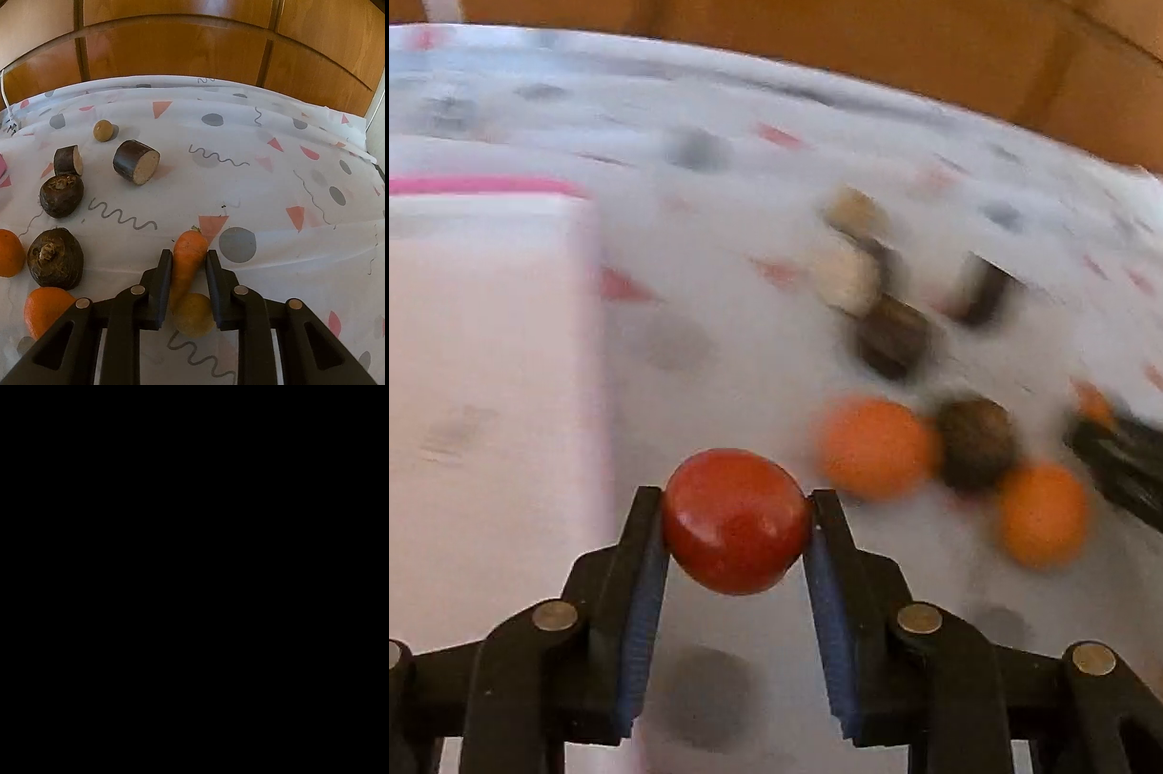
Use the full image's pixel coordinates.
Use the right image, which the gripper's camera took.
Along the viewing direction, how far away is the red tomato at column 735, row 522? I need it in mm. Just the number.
109

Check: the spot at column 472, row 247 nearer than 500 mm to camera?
yes

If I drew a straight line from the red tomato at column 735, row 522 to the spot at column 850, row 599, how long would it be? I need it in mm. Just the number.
32

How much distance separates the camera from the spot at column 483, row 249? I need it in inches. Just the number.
8.9

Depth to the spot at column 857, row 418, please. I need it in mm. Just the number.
197

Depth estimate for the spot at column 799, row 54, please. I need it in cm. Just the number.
43.1

